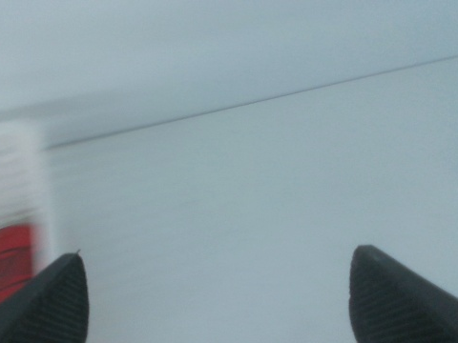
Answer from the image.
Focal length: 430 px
Under 0.8 m from my fingertips to the dustbin at pixel (3, 181)? Reply YES or NO.
=> YES
What advance is still needed to bring the fingertips level with the red can at pixel (10, 259)? A rough figure will do. Answer in a sentence.
=> Along where the gripper points, the separation between its tips and the red can at pixel (10, 259) is 0.25 m.
Should the end effector go left or right so it's aligned with the red can at pixel (10, 259)? Answer in a sentence.
=> In this image, the red can at pixel (10, 259) sits on the gripper's left.
